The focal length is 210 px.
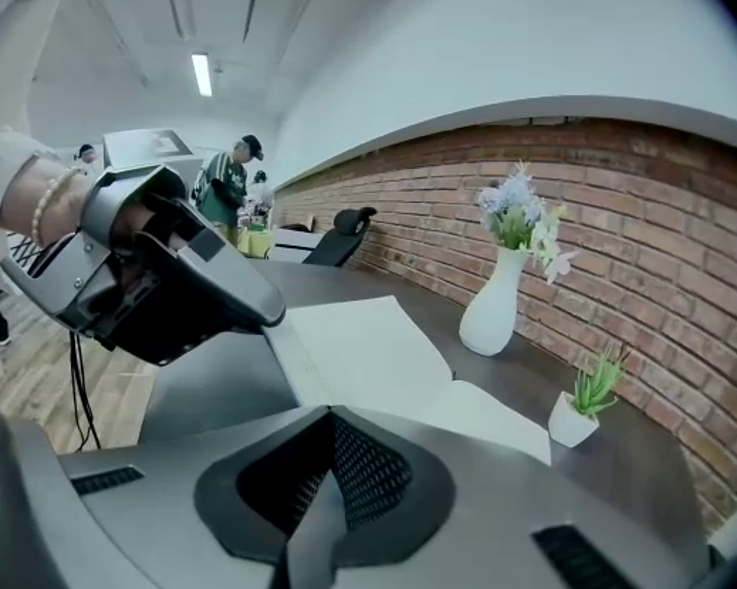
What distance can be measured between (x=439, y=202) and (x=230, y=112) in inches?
186.37

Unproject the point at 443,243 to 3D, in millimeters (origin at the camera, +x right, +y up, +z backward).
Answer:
(305, 204, -847)

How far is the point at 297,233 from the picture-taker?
1.402 meters

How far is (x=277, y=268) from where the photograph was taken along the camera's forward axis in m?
0.655

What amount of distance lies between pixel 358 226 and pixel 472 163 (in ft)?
1.875

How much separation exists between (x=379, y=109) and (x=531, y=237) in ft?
3.738

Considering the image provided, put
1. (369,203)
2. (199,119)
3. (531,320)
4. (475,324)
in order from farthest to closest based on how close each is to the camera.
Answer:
(199,119) > (369,203) > (531,320) > (475,324)

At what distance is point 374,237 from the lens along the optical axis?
1223 mm

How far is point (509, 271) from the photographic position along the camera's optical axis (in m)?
0.372

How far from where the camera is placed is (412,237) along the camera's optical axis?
98.3 cm

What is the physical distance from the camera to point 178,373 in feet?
0.529

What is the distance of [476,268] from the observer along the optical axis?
73.2 centimetres

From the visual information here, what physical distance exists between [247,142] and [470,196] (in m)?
1.848

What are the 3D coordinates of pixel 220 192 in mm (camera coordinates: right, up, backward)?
(-1232, 896, -1473)

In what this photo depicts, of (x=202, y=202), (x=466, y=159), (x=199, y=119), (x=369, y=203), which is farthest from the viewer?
(x=199, y=119)

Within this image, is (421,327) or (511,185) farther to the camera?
(421,327)

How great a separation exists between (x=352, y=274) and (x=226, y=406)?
0.712 metres

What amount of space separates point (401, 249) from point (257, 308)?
3.210 ft

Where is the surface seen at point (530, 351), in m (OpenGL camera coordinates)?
(0.423, -0.142, -0.491)

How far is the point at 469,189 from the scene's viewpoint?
750mm

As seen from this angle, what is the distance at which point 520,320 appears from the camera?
1.964 feet

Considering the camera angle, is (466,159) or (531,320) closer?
(531,320)
